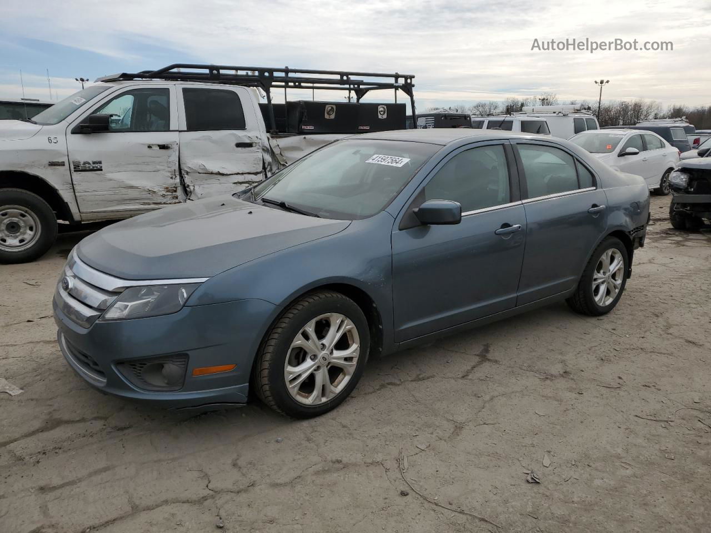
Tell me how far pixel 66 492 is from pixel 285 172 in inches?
106

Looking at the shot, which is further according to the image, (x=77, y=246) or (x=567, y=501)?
(x=77, y=246)

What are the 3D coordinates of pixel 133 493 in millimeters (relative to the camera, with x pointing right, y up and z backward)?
(-1002, -1024, -2582)

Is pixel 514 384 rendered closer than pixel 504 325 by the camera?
Yes

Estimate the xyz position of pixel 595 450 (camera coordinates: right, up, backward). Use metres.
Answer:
(1.26, -0.97, -3.01)

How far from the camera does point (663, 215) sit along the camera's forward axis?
1066cm

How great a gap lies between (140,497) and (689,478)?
8.54ft

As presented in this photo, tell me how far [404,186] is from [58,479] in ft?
7.95

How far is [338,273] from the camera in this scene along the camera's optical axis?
3.10 metres

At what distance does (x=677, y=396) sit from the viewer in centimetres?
362

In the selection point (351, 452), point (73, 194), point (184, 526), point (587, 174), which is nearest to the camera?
point (184, 526)

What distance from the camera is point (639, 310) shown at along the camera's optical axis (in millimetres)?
5172

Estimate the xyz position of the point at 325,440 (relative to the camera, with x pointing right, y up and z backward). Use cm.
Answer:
(-16, -92, -303)

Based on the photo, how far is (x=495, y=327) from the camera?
4703 mm

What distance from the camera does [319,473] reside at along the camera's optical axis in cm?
276

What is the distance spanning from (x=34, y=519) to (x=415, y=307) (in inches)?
86.7

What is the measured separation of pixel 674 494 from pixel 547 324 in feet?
7.25

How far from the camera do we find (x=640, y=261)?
22.9 feet

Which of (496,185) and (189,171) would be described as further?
(189,171)

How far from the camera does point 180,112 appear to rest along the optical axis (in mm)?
6926

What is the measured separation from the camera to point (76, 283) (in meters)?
3.03

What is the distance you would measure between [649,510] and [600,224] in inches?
101

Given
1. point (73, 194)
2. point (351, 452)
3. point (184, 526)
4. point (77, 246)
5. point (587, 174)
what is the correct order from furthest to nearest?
point (73, 194) > point (587, 174) > point (77, 246) > point (351, 452) > point (184, 526)
